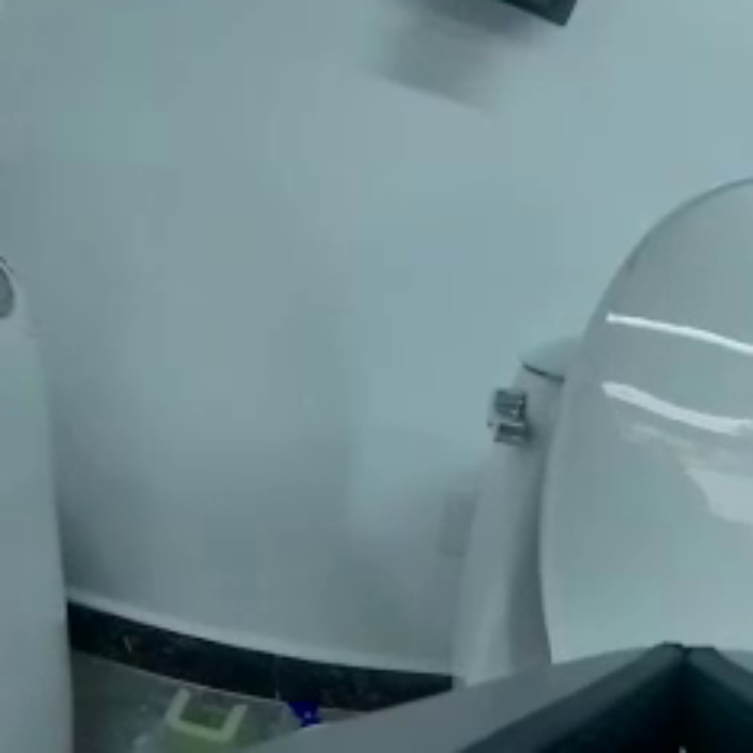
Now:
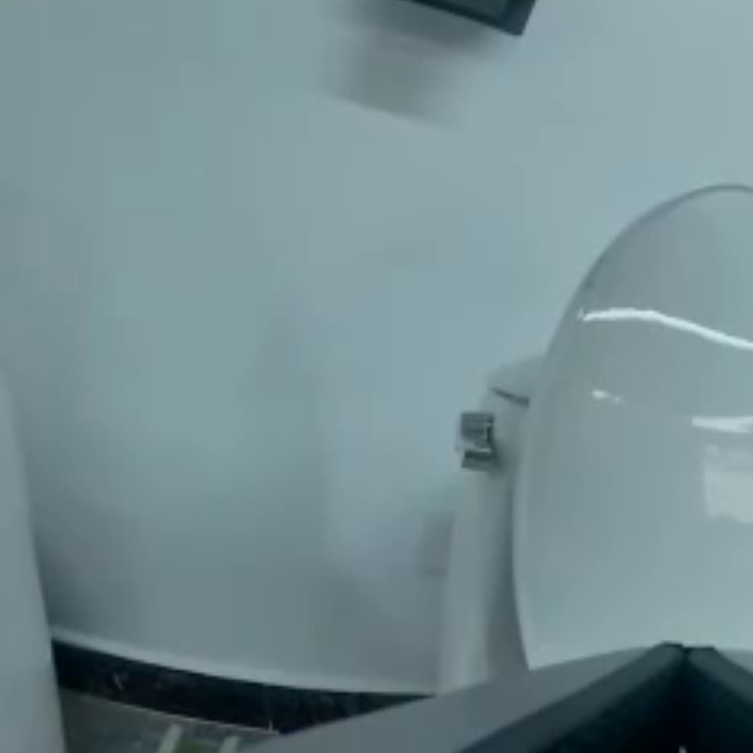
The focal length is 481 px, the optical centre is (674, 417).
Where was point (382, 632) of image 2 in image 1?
[398, 609]
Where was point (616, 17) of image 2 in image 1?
[659, 12]
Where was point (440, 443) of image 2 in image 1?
[472, 422]
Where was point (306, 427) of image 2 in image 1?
[334, 401]
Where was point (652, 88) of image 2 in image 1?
[691, 83]
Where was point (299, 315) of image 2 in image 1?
[334, 290]
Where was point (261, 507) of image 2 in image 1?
[285, 478]
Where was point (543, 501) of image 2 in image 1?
[573, 479]
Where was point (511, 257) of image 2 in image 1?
[546, 243]
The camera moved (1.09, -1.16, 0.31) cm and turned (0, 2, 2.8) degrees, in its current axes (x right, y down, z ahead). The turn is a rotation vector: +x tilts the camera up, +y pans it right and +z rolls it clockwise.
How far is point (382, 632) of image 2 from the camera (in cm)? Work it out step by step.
Same point in image 1: (398, 609)
Lens distortion: too large to triangulate
Depth by eye ≈ 57.8 cm
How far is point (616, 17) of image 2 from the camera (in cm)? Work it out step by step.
Same point in image 1: (659, 12)
Lens distortion: too large to triangulate
Depth by eye ≈ 52.3 cm
